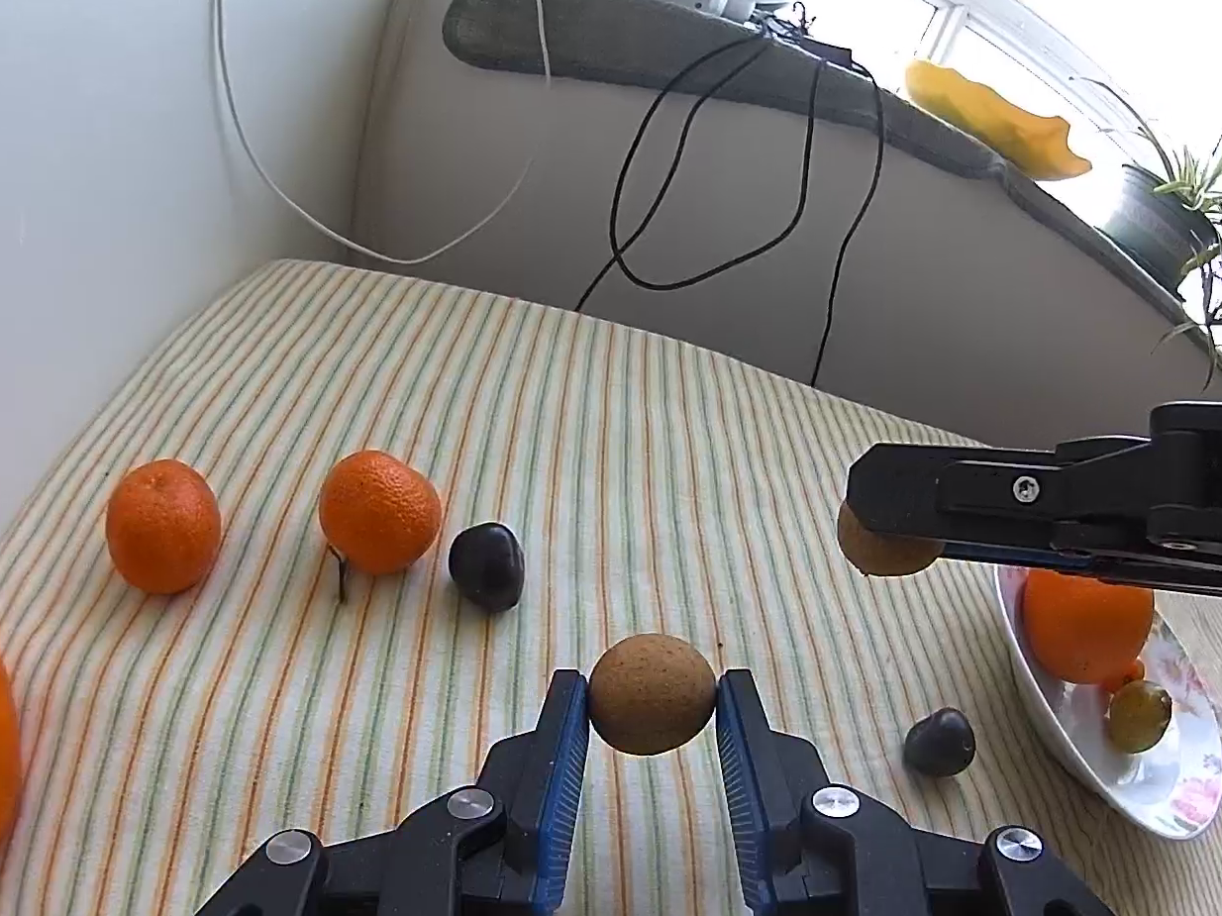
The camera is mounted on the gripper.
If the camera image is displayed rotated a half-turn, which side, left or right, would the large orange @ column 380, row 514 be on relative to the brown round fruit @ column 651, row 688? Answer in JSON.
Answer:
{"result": "right"}
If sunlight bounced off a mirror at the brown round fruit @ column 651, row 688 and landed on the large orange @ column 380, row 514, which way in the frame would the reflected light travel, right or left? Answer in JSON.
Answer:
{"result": "left"}
